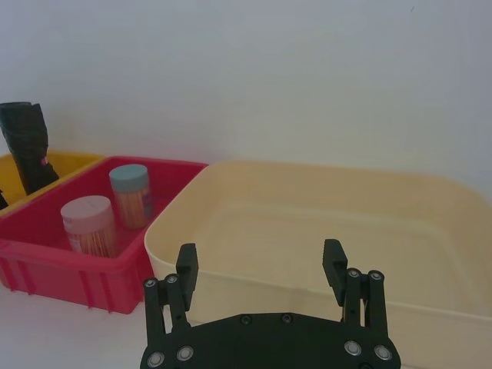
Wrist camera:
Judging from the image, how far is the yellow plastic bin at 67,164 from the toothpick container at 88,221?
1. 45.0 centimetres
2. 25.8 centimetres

2

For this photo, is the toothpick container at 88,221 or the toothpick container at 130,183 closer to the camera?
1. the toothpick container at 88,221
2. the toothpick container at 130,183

1

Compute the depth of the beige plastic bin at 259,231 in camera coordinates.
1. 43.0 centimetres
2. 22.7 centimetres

1

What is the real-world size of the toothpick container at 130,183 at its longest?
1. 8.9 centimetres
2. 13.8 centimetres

1

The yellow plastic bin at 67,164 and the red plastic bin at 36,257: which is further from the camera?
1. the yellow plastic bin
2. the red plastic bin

1

